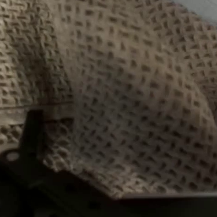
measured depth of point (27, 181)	4 inches
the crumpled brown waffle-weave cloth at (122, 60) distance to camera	5 inches
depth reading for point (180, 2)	6 inches
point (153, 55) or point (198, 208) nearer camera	point (198, 208)
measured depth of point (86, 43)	5 inches
